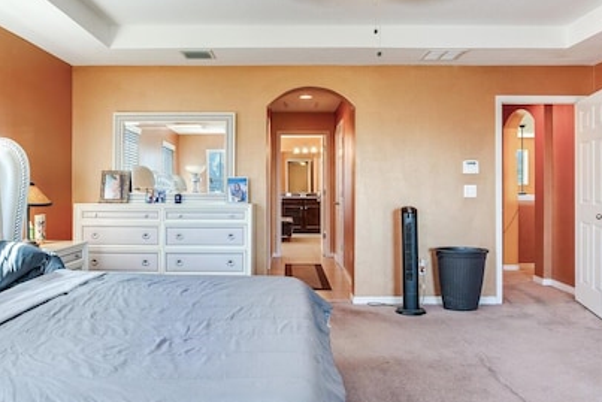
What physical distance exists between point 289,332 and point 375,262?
10.4 ft

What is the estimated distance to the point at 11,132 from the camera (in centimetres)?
345

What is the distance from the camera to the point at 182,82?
462 centimetres

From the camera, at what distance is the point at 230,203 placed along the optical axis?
4305 millimetres

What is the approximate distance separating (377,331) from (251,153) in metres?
2.08

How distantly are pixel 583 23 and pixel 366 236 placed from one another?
2.61m

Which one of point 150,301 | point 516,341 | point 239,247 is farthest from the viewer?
point 239,247

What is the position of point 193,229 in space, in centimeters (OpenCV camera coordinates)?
(-97, 25, 419)

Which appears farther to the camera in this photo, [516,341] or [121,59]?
[121,59]

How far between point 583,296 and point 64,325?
15.1ft

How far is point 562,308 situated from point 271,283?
3382 millimetres

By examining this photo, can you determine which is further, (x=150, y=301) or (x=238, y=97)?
(x=238, y=97)

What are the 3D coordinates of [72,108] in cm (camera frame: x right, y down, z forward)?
(-229, -93, 458)

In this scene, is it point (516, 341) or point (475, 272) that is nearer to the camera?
point (516, 341)

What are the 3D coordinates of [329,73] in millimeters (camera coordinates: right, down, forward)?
(279, -1277, 4691)

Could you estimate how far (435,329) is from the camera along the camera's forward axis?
3.88 meters

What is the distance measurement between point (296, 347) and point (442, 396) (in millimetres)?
1482

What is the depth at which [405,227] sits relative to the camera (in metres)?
4.44

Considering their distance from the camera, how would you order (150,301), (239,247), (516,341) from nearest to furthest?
(150,301) → (516,341) → (239,247)

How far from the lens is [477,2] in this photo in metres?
3.57

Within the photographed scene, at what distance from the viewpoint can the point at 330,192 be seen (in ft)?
26.0

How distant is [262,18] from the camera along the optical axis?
387 cm

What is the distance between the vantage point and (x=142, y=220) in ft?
13.7
